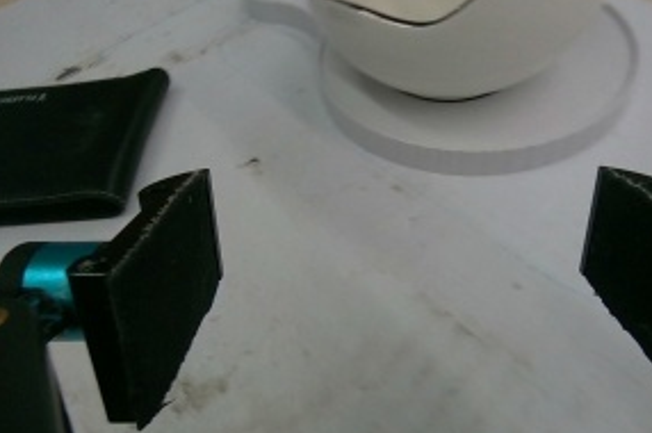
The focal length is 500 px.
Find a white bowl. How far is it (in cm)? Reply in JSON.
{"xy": [447, 23], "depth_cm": 17.6}
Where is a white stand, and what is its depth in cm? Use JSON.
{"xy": [518, 128], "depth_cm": 22.3}
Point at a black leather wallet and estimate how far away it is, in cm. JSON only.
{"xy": [35, 162], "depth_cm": 24.2}
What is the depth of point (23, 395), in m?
0.053
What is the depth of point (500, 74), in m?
0.199
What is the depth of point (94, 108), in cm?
26.5
